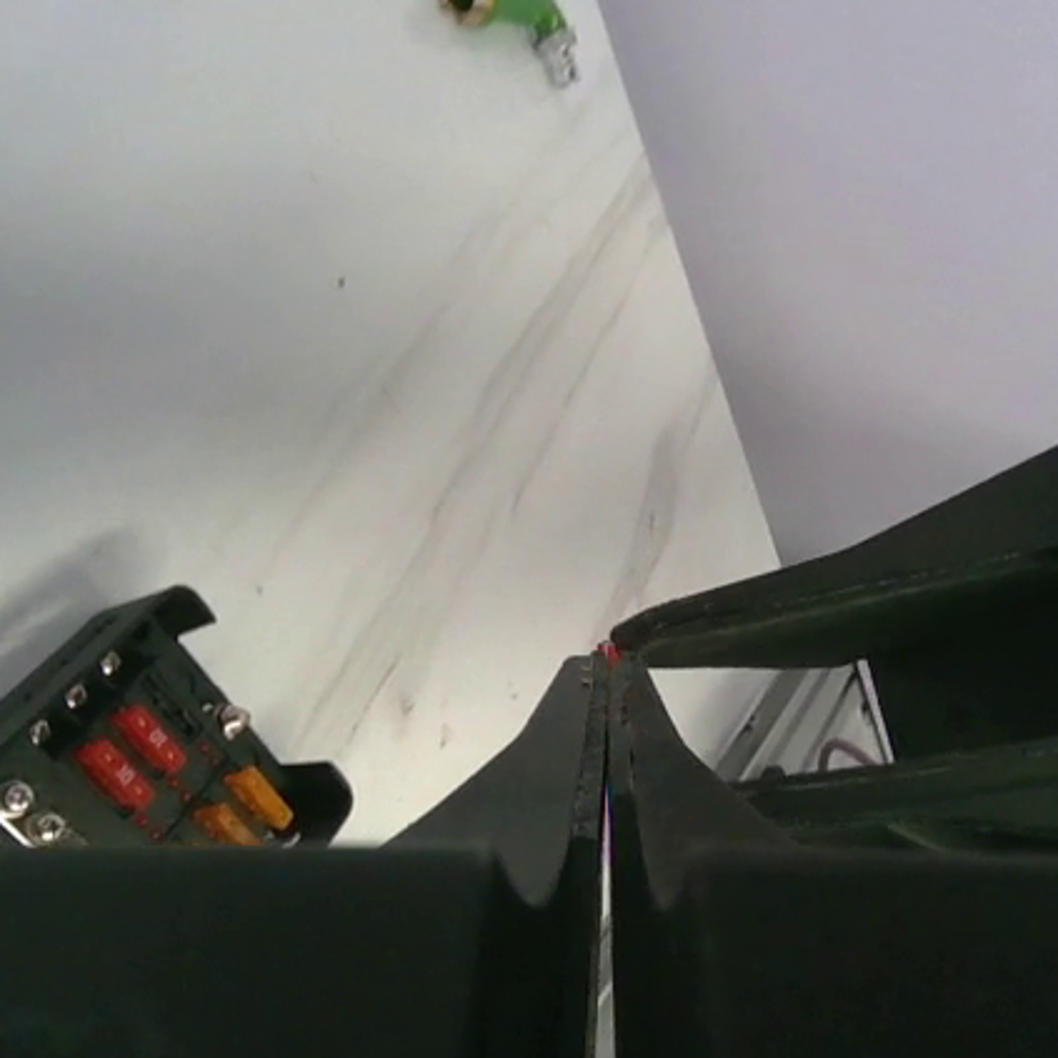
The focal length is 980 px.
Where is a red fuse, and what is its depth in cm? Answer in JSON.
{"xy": [143, 731], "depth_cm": 23.7}
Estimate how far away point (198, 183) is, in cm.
33.1
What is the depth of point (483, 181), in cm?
48.8
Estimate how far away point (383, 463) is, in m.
0.381
